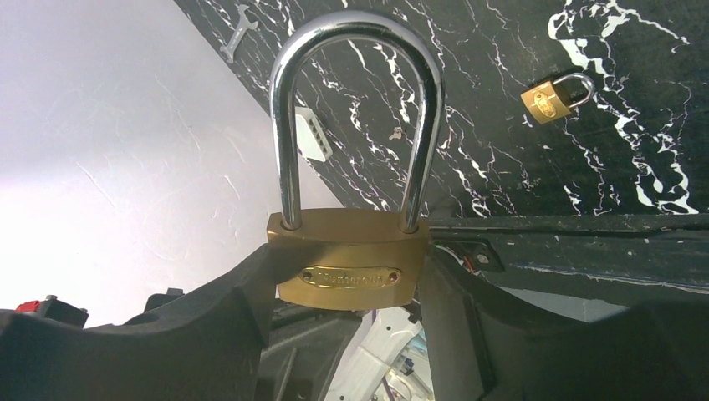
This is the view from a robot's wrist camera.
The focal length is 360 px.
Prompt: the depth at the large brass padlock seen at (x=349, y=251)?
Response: about 12.8 centimeters

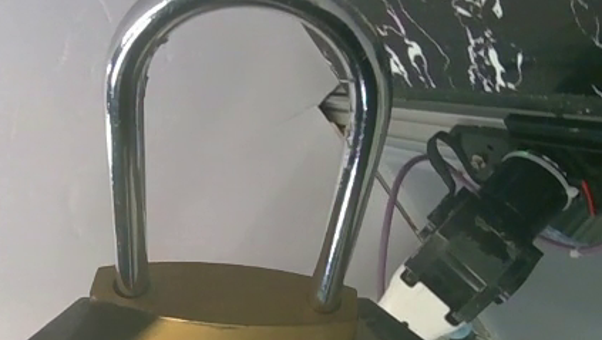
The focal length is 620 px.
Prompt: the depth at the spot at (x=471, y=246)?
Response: about 48.0 centimeters

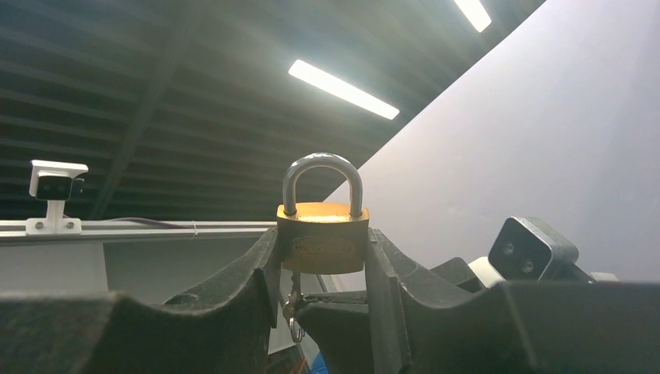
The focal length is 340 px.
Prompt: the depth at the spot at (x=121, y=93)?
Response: about 213.4 centimeters

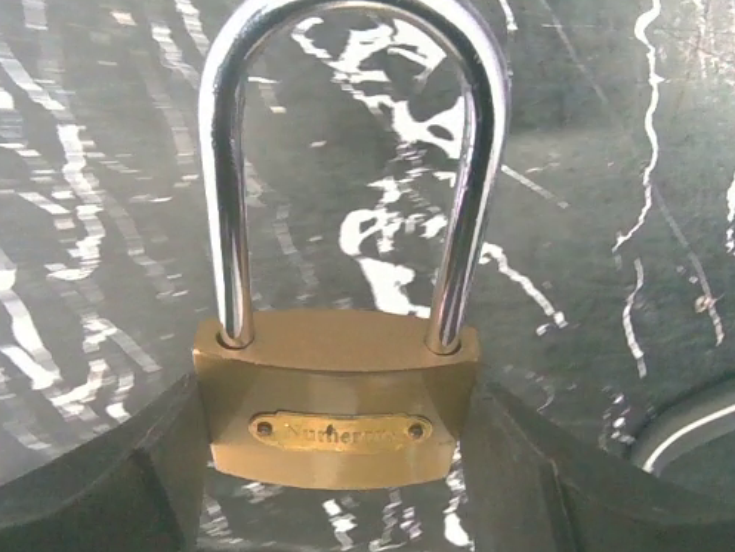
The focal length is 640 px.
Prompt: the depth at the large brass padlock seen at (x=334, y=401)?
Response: about 12.7 centimeters

